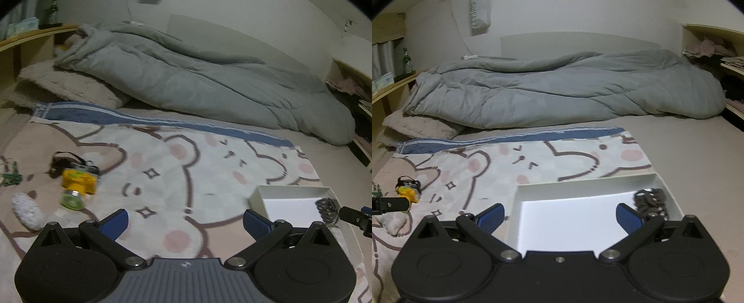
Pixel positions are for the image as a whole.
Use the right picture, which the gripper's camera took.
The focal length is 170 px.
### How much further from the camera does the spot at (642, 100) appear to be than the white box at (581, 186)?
Approx. 32.1 cm.

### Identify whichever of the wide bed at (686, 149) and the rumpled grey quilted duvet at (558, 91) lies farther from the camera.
The rumpled grey quilted duvet.

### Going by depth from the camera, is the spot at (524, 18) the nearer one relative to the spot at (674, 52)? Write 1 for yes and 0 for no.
1

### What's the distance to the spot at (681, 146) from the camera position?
Approx. 52.9 cm.

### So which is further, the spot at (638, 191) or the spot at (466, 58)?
The spot at (466, 58).

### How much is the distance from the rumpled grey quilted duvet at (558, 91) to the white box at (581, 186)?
Approx. 46.8 cm.

